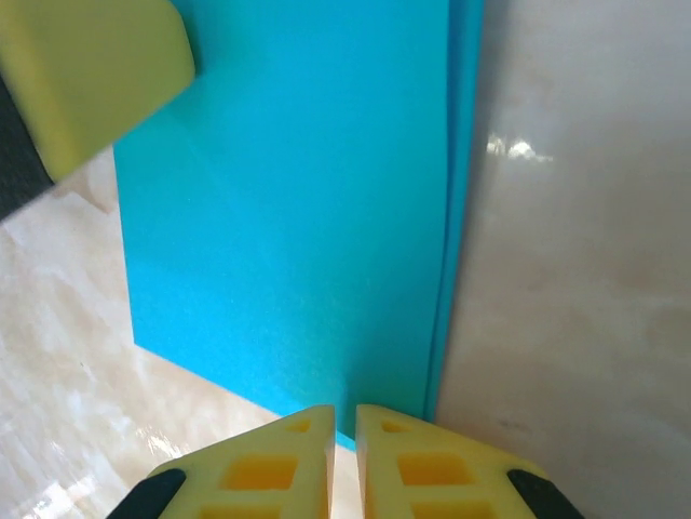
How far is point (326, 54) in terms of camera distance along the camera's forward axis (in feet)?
0.238

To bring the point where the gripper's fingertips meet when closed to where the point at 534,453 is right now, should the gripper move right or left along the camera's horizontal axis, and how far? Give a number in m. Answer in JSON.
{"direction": "right", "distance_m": 0.032}

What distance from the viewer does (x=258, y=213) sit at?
9.0 cm

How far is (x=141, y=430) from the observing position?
142mm

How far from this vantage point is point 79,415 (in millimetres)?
164

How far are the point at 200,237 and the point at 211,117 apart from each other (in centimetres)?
2.8

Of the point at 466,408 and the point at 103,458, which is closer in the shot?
the point at 466,408

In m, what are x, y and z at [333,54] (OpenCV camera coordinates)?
(-0.002, -0.036, 0.072)

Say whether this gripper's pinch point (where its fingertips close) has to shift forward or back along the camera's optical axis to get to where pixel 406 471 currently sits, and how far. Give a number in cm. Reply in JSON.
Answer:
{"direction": "back", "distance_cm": 2.3}

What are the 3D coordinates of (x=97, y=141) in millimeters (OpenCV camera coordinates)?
(-39, -19, 65)

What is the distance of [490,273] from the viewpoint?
0.069m

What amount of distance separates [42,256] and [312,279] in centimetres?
11.3

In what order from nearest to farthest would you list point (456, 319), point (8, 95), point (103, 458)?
point (8, 95) < point (456, 319) < point (103, 458)

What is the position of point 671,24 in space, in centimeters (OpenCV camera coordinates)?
(3.9, -2.9, 5.0)

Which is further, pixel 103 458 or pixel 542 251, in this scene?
pixel 103 458

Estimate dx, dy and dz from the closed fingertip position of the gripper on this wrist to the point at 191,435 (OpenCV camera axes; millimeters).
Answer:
(-47, 16, 34)

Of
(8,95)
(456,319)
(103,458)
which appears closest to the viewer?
(8,95)

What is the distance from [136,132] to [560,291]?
99mm

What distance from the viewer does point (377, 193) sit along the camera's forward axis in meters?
0.075

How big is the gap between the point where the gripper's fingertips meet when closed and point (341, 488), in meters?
0.019

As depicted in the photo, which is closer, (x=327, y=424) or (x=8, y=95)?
(x=8, y=95)

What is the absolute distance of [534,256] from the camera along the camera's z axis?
0.213 feet

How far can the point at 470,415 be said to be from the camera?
0.255ft

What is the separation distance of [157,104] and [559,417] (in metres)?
0.088

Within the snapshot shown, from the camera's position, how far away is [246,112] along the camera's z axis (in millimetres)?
84

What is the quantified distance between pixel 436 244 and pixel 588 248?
0.023 meters
